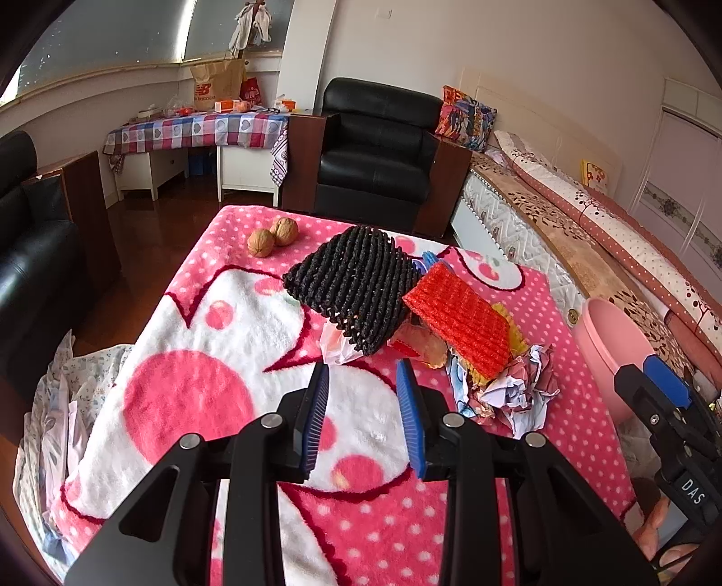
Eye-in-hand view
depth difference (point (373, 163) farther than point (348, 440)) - 1080 mm
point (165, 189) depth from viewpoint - 1477 mm
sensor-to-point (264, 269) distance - 296 mm
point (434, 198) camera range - 1333 mm
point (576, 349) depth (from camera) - 286 mm
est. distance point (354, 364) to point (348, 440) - 68 mm
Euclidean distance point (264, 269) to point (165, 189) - 1876 mm
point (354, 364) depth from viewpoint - 229 mm
